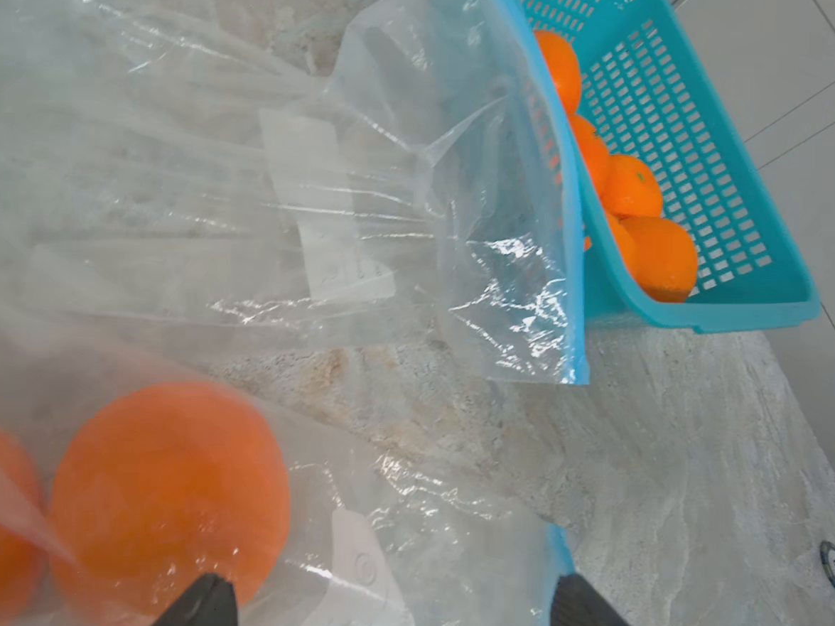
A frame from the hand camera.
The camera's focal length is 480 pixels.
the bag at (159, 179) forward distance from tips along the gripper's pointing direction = 7.3 inches
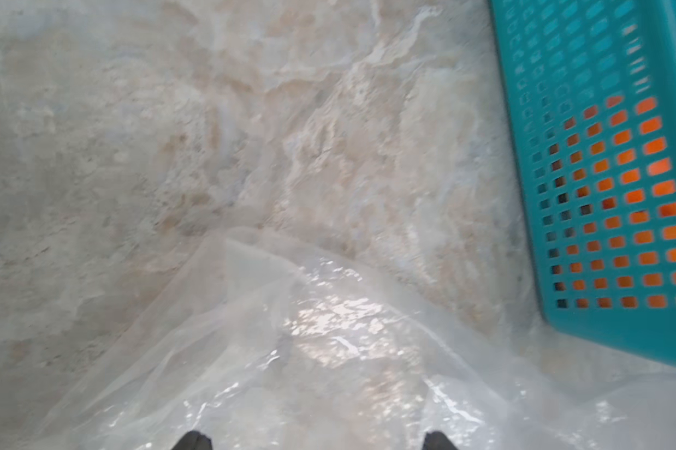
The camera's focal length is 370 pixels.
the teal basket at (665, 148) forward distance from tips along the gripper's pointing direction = 4.5 inches
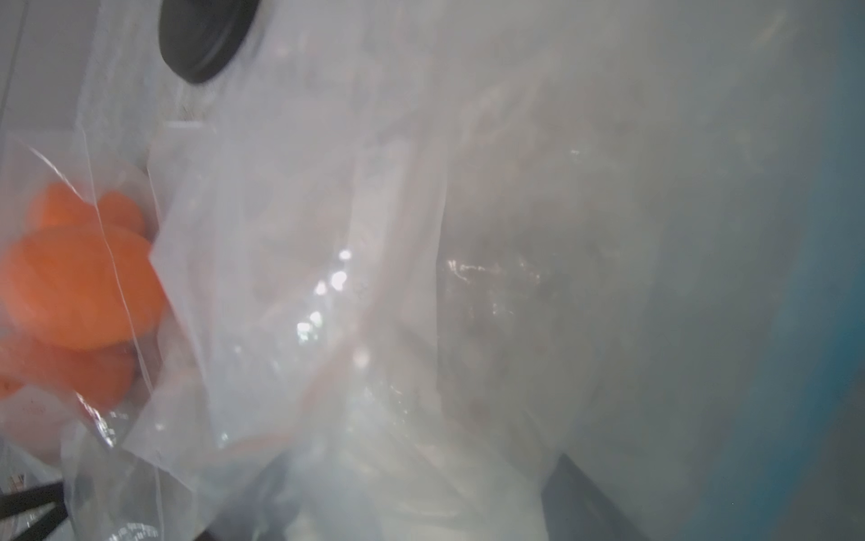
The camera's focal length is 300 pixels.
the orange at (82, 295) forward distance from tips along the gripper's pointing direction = 3.8 inches
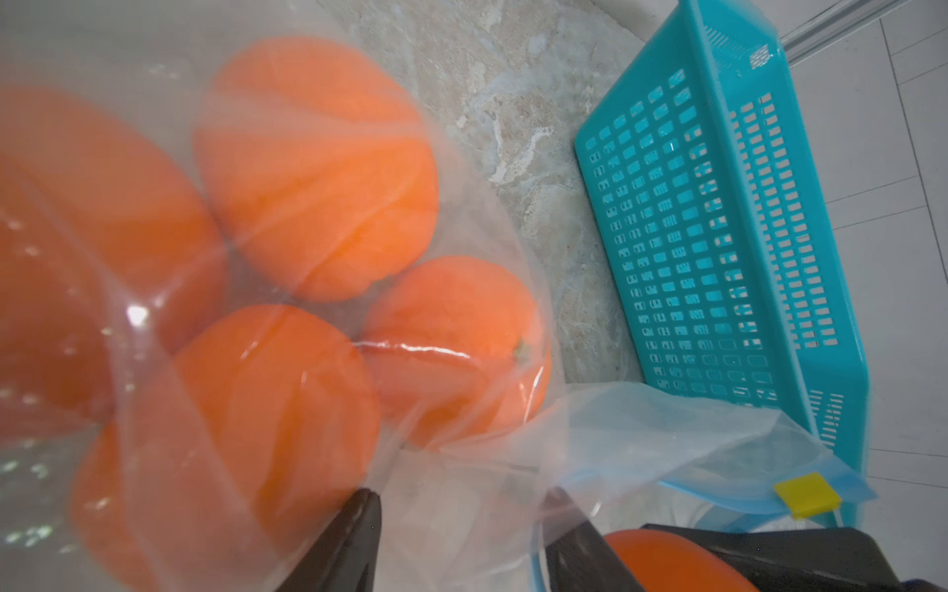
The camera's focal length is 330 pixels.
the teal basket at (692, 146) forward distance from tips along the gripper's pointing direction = 6.1 inches
